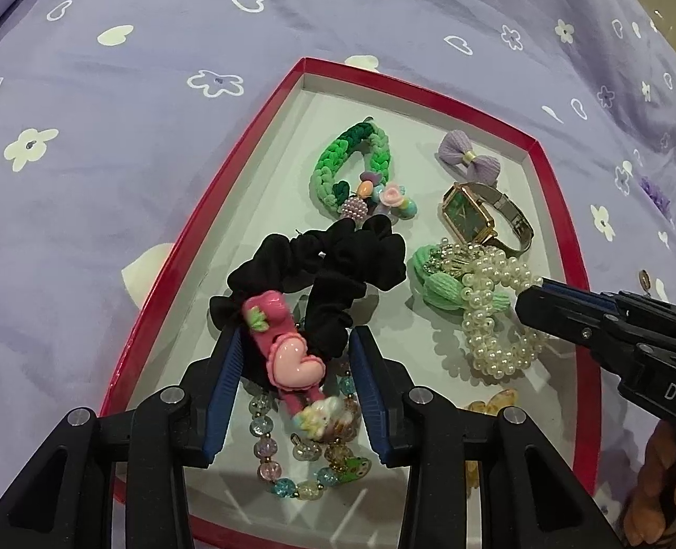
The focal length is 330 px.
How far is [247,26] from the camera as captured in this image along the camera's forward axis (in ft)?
0.754

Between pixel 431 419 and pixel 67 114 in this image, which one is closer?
pixel 431 419

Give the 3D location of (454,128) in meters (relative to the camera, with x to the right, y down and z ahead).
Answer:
(0.101, -0.118, 0.239)

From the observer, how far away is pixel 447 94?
0.872ft

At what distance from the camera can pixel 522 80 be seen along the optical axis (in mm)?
310

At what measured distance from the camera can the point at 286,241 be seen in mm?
132

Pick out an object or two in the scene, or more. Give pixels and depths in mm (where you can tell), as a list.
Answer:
- mint hair tie (438,290)
- red-rimmed box (569,243): 175 mm
- bed (100,143): 146 mm
- pink heart hair clip (295,364): 108 mm
- black scrunchie (327,269): 119 mm
- glass-bead bracelet (290,459)

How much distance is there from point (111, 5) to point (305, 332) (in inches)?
15.39

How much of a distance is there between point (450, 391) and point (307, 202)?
0.120m

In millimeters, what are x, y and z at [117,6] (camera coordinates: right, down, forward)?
(-226, -287, 195)

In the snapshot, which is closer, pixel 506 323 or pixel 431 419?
pixel 431 419

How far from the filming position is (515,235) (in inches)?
7.79

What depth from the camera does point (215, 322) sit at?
0.394ft

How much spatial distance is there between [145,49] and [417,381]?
1.015 ft

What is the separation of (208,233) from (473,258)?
0.126m

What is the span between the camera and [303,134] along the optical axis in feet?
0.649

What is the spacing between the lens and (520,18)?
1.060 feet

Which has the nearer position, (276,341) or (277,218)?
(276,341)
